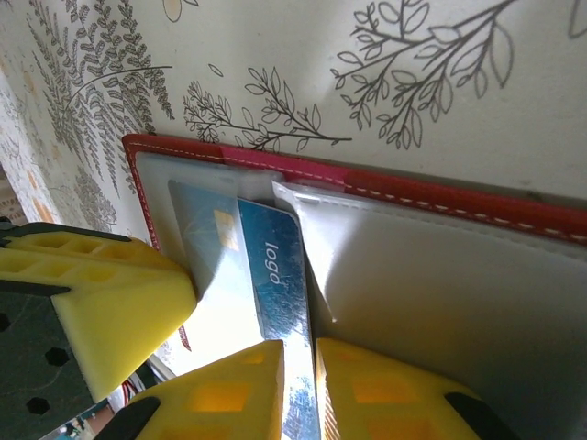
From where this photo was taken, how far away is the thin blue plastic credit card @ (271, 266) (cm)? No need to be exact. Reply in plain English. In this image, the depth of the thin blue plastic credit card @ (271, 266) is roughly 9 cm.
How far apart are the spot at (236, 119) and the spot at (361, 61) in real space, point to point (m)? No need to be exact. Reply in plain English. The real-world distance between the spot at (236, 119) and the spot at (361, 61) is approximately 0.04 m.
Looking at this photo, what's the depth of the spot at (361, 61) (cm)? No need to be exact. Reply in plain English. Looking through the camera, the spot at (361, 61) is about 6 cm away.
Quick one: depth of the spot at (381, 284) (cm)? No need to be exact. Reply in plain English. The spot at (381, 284) is at a depth of 7 cm.
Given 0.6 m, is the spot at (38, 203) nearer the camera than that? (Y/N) Y
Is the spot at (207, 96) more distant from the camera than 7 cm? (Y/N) Y
